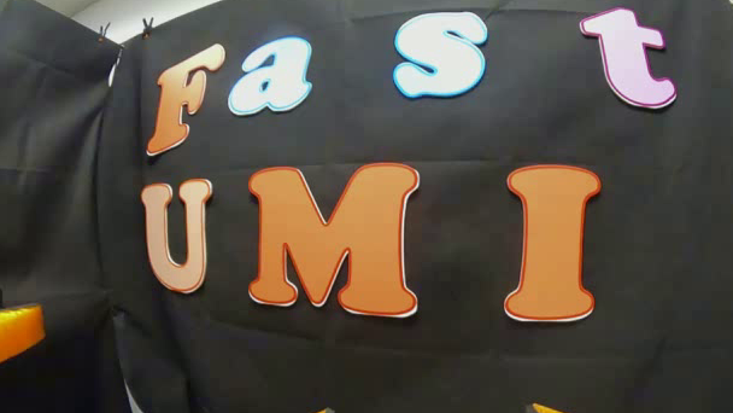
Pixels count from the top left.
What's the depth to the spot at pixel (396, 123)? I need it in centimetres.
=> The depth is 70.5 cm.
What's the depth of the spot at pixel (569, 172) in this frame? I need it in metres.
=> 0.593 m, roughly.
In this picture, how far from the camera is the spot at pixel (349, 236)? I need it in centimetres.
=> About 70.2 cm from the camera.
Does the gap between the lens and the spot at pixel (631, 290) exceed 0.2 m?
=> Yes
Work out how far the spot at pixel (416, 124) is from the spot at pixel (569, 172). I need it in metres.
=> Around 0.291 m.
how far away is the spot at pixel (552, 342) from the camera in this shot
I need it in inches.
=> The spot at pixel (552, 342) sits about 22.0 in away.
